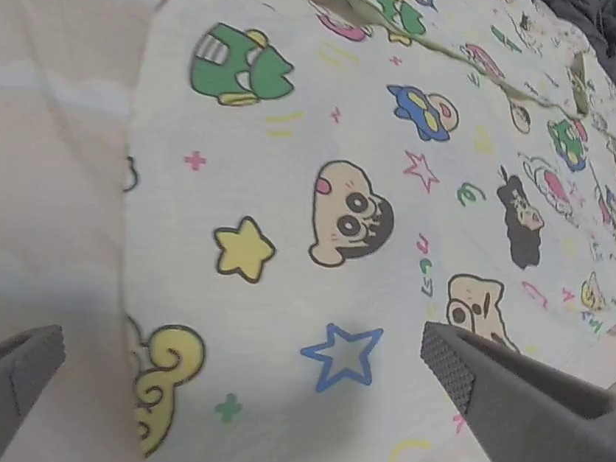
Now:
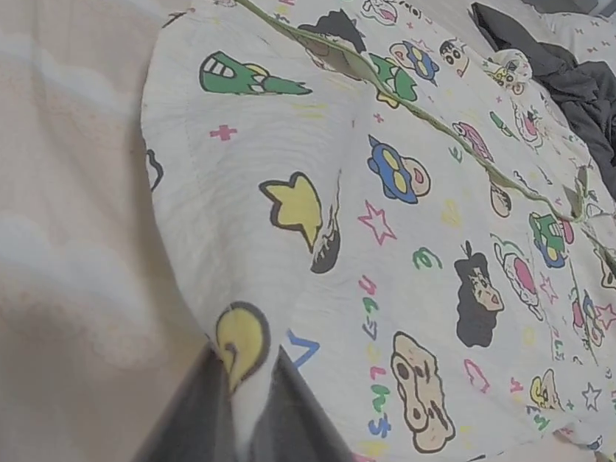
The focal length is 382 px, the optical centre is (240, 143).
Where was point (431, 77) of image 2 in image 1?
[430, 3]
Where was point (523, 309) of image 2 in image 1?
[560, 219]
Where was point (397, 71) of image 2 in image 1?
[400, 5]
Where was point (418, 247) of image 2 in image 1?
[460, 184]
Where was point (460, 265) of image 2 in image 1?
[501, 191]
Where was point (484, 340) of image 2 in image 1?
[534, 259]
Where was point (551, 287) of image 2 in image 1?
[578, 191]
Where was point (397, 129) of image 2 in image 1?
[416, 67]
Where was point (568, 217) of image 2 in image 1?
[578, 116]
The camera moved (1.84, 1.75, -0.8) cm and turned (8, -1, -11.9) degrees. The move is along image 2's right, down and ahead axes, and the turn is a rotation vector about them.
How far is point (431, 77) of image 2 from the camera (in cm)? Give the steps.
Match in image 1: (430, 3)
Lens distortion: too large to triangulate
Estimated depth ≈ 32.1 cm
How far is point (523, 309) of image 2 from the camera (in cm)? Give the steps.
Match in image 1: (560, 219)
Lens distortion: too large to triangulate
Estimated depth ≈ 19.9 cm
